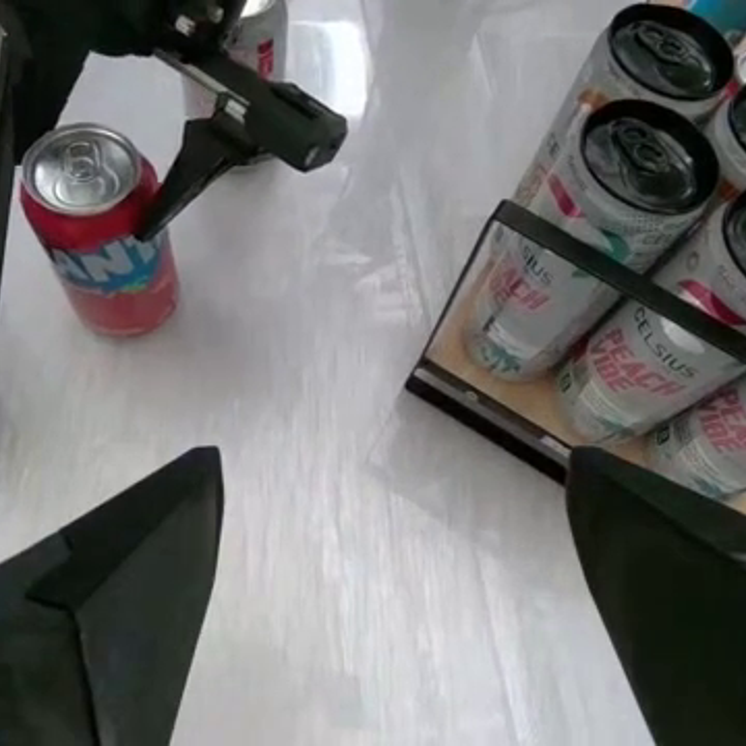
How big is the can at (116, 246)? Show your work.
Physical size ≈ 12.0 cm
Opposite edges: (58, 129), (156, 326)
Size in the image = sqrt((156 - 58)^2 + (326 - 129)^2) = 220 px
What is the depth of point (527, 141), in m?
0.522
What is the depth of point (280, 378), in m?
0.419
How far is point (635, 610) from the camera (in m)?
0.086
